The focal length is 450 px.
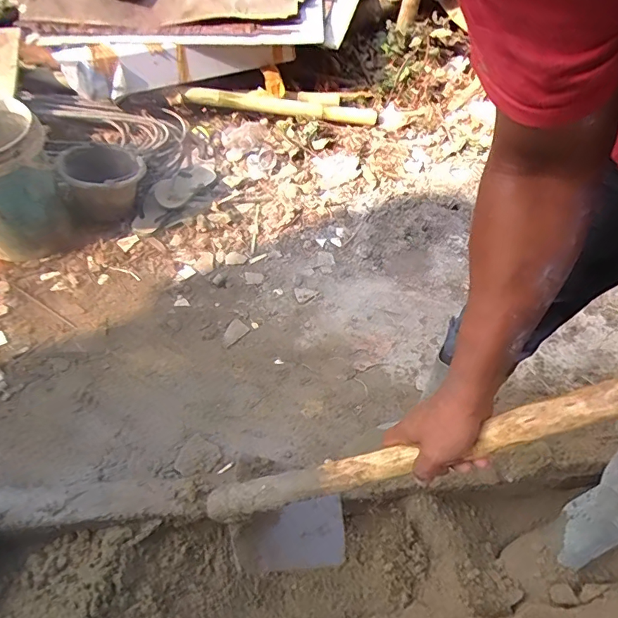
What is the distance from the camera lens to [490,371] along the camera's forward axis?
1.464 ft

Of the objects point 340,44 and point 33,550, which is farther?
point 340,44

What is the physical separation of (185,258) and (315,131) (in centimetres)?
81.6

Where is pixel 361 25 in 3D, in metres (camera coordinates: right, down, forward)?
(0.240, -1.285, 2.061)

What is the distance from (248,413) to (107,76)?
4.281ft

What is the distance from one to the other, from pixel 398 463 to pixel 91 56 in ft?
5.703

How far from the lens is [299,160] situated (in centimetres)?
172.4

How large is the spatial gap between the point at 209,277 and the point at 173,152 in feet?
1.872

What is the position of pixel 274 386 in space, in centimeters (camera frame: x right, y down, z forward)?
(-8.7, 19.6, 114.9)

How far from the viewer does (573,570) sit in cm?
86.0

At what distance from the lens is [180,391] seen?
1.127 metres

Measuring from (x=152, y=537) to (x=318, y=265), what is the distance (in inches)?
34.06

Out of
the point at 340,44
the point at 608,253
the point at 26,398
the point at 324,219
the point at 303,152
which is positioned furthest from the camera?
the point at 340,44

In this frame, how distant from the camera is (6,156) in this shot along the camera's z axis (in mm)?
1075

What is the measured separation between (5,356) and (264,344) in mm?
657

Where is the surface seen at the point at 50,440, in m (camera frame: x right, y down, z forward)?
(-0.587, 0.299, 1.033)

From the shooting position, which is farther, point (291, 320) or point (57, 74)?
point (57, 74)

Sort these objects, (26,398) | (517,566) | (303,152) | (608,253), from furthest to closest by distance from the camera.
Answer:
(303,152), (26,398), (517,566), (608,253)

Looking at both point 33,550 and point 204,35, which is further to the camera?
point 204,35

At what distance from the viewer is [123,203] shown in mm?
1431

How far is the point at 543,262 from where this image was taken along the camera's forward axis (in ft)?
1.329

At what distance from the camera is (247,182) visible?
5.396 feet

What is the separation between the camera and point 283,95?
6.352 feet
